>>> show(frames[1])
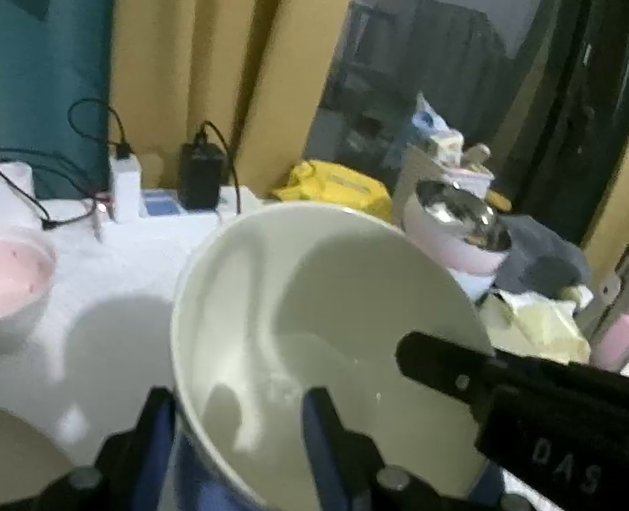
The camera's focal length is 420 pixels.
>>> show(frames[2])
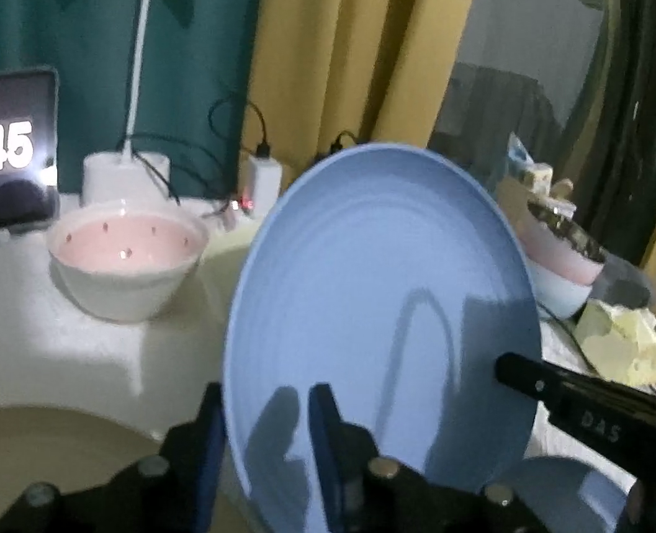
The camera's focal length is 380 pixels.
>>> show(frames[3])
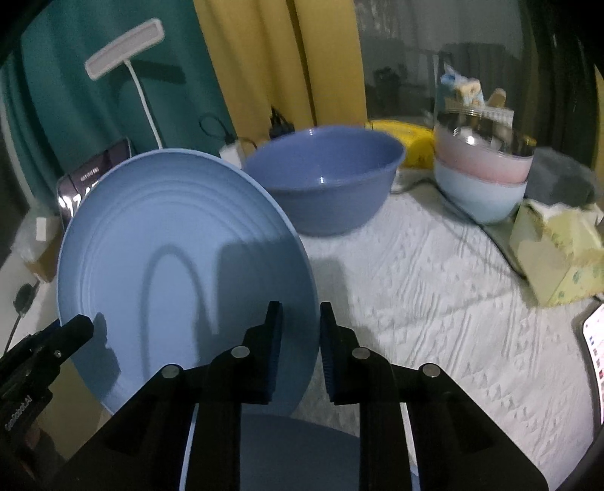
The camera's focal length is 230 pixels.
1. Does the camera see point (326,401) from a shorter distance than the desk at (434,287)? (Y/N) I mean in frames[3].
Y.
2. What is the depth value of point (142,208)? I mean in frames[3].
Maybe 124 mm.
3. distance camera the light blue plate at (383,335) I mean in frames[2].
Roughly 176 mm from the viewpoint.
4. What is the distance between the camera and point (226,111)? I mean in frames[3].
Around 378 mm.
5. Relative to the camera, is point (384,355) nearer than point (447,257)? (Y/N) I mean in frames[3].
Y.
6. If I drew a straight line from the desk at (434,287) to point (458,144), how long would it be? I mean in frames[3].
Best guess: 128 mm.
